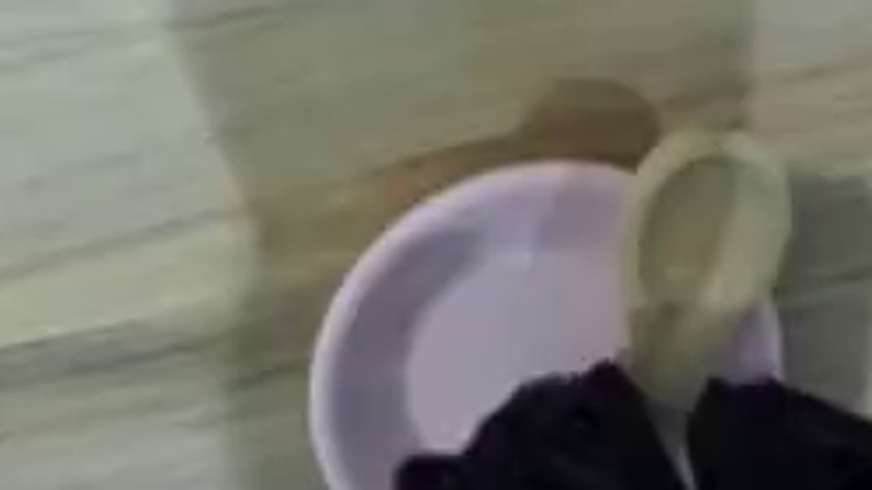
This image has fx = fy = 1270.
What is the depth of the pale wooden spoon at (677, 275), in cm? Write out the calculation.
Real span ≈ 2.5 cm
Endpoints: (623, 274), (777, 279)
Apparent span = √((777 − 623)² + (279 − 274)²) = 154 px
Distance = focal length × real span / apparent span = 1270 × 2.5 / 154 = 20.6 cm
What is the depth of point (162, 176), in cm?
20.6
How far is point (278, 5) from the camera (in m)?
0.197
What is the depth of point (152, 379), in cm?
21.9
